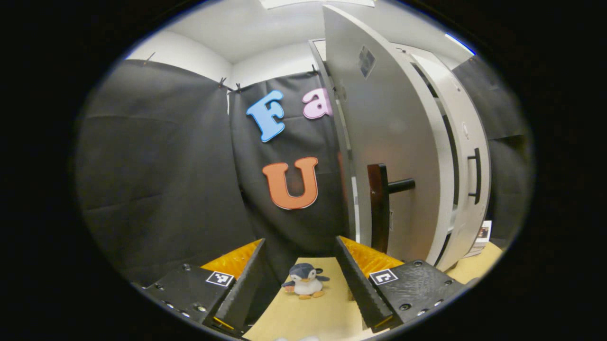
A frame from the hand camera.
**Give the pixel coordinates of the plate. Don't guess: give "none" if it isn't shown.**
none

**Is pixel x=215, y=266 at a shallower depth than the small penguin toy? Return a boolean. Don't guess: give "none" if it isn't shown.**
True

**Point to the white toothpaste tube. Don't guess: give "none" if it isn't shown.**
none

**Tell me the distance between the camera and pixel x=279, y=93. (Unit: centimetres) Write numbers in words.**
Eighty-six centimetres.

